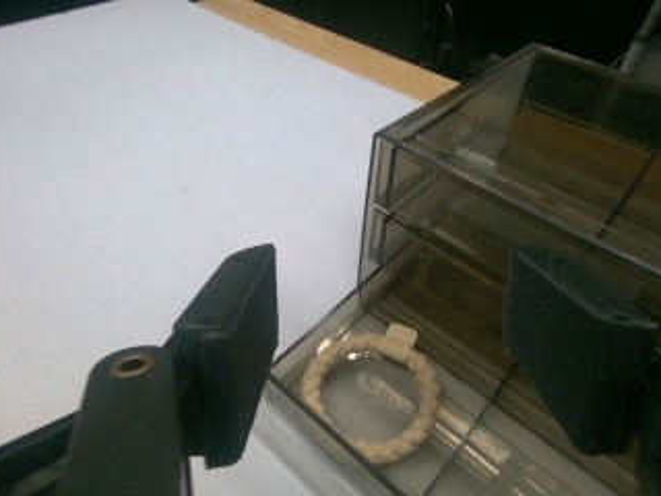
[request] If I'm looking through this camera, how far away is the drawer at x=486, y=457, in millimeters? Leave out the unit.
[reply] 179
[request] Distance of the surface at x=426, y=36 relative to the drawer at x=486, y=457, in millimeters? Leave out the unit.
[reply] 1810
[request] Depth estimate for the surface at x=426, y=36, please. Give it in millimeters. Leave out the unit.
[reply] 1716
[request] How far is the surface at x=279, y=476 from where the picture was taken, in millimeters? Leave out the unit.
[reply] 175
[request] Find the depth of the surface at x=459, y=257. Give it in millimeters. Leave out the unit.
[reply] 168
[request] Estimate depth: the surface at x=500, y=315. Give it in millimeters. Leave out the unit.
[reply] 169
